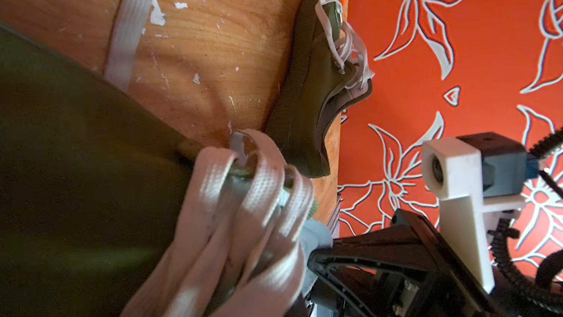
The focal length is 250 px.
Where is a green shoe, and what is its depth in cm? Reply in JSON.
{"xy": [329, 75], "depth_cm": 27.9}
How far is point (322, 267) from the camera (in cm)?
19.9
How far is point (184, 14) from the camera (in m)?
0.162
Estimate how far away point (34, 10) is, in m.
0.096
